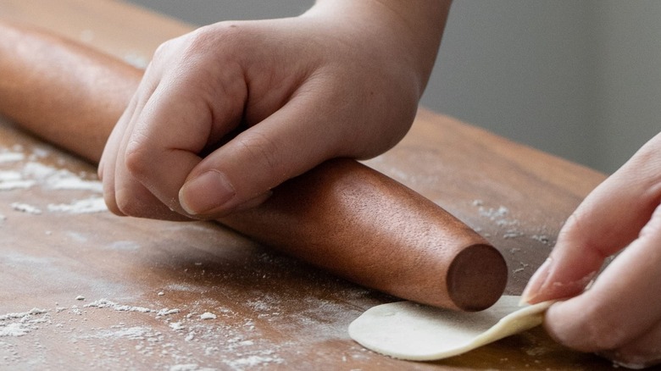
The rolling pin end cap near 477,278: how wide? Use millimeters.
Something like 21 mm.
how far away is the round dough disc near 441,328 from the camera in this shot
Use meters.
It's about 0.392 m away.
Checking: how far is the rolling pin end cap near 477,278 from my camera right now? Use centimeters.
Approximately 38.6 cm.
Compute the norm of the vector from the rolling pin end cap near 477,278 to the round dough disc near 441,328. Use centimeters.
Roughly 2.0 cm.
